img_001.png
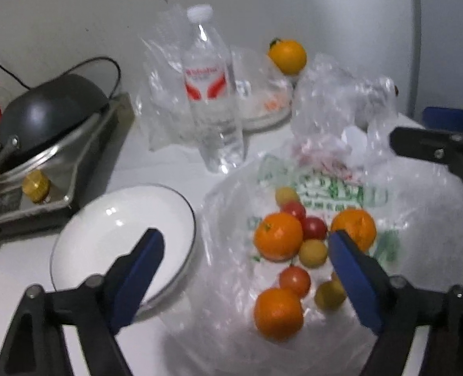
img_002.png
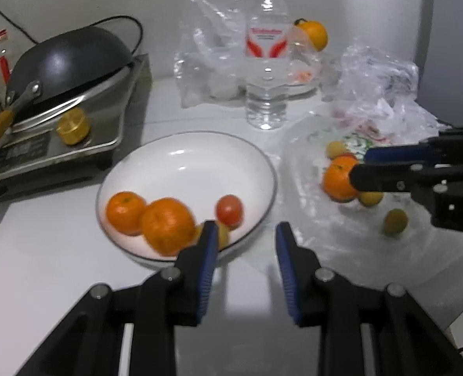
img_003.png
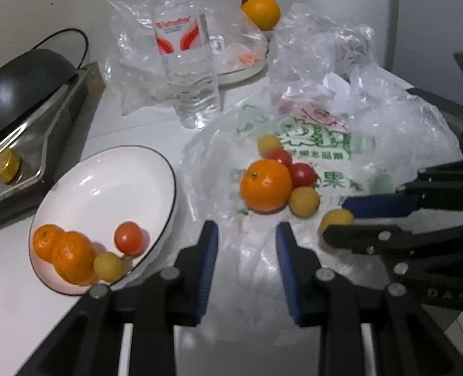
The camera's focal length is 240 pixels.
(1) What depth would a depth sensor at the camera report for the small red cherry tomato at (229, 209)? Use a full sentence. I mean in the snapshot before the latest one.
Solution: The estimated depth of the small red cherry tomato at (229, 209) from the camera is 7.8 inches.
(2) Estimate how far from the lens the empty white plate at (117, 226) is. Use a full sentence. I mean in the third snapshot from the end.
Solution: From the lens, the empty white plate at (117, 226) is about 10.8 inches away.
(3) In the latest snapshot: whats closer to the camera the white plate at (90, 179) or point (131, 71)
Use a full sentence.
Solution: From the camera's viewpoint, the closer of the white plate at (90, 179) and point (131, 71) is the white plate at (90, 179).
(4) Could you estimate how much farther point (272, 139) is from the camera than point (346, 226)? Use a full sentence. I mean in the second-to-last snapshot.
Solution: Along the optical axis, point (272, 139) is offset behind point (346, 226) by 4.7 inches.
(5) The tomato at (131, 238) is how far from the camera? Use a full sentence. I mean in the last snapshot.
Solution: In camera coordinates, the tomato at (131, 238) has a depth of 6.9 inches.
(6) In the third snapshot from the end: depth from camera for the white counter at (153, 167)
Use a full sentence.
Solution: The distance between the lens and the white counter at (153, 167) is 15.2 inches.
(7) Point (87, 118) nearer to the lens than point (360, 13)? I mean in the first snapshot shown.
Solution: Yes.
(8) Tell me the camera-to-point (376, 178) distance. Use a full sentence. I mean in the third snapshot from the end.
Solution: The distance between the lens and point (376, 178) is 10.4 inches.
